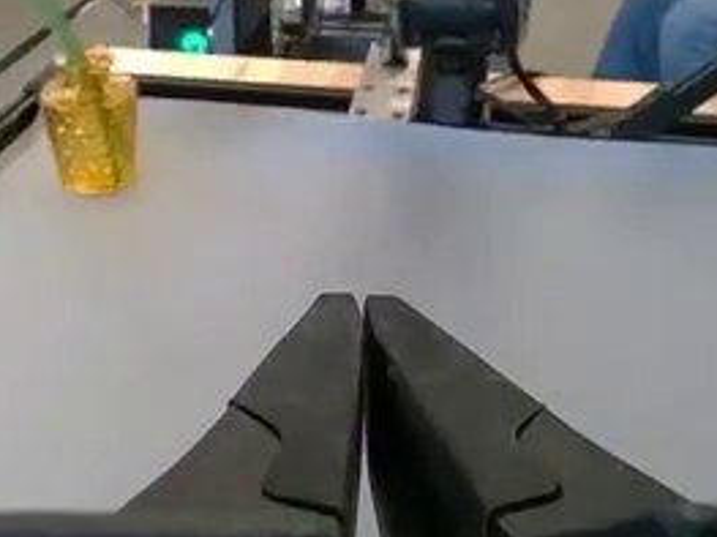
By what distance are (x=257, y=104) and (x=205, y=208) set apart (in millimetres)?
180

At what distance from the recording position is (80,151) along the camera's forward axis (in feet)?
2.086

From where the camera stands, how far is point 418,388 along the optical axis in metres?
0.081

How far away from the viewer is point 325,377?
81 millimetres

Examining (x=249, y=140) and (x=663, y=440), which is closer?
(x=663, y=440)

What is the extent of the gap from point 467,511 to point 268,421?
1.7cm

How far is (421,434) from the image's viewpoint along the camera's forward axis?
78mm

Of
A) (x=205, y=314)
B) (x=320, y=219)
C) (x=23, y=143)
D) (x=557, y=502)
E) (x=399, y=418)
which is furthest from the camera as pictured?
(x=23, y=143)

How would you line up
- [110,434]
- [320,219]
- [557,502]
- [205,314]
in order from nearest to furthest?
[557,502], [110,434], [205,314], [320,219]

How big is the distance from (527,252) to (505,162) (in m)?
0.124

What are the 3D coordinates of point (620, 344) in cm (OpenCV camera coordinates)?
(14.7, 4.2, 52.2)

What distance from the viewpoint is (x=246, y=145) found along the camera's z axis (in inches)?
28.33

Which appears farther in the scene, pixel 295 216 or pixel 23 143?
pixel 23 143

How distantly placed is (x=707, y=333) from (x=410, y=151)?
10.84 inches

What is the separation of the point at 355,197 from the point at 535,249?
13.5cm

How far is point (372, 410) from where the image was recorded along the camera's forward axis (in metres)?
0.090

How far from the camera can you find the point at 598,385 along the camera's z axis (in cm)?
49.3

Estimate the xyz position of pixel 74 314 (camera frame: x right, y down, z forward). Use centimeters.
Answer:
(-17.3, 2.8, 52.9)

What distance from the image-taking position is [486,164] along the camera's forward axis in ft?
2.287

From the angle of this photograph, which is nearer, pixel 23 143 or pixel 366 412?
pixel 366 412

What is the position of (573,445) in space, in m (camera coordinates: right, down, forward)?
(0.016, 0.014, 0.071)

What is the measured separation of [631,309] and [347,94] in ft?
1.181

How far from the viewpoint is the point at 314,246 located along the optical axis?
59.7 centimetres
